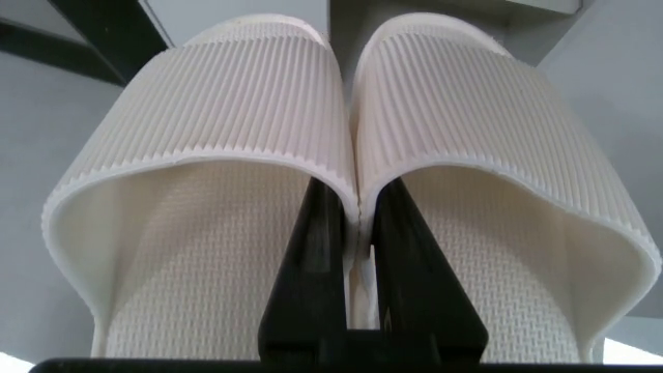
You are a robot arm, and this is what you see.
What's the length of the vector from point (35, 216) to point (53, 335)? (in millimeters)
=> around 245 mm
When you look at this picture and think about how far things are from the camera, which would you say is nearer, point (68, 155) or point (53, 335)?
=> point (53, 335)
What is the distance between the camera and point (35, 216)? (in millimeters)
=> around 678 mm
